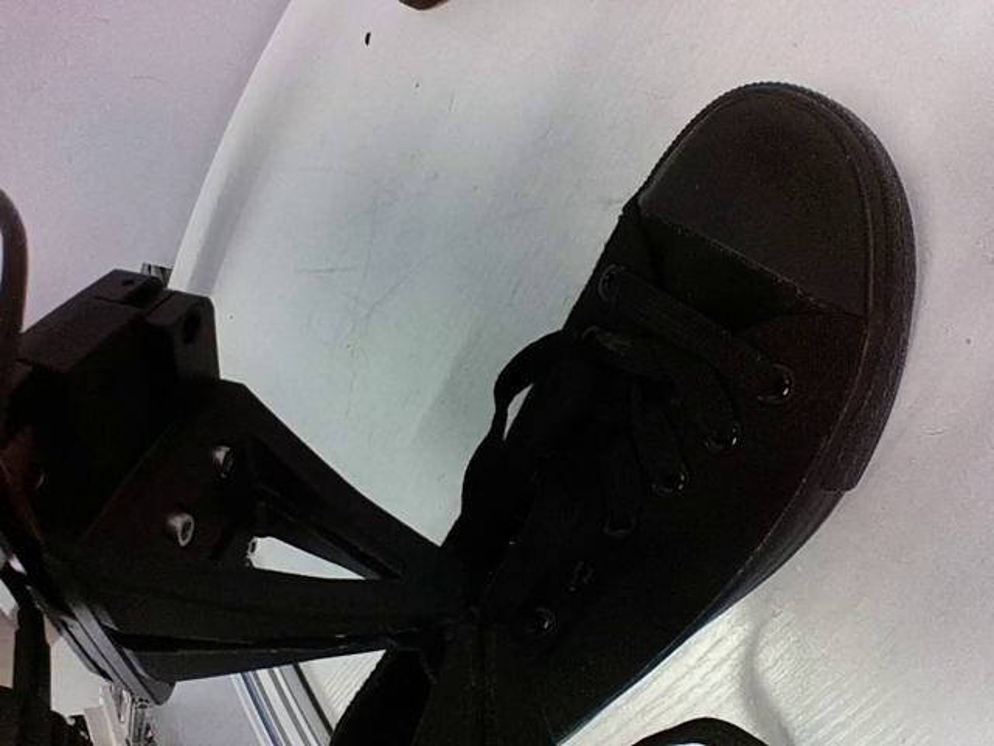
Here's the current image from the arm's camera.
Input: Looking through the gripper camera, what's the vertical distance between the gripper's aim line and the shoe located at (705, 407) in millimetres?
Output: 31 mm up.
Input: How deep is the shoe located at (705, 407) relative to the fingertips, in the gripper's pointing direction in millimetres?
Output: 35 mm.
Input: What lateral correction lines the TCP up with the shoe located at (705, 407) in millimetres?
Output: 46 mm to the right.
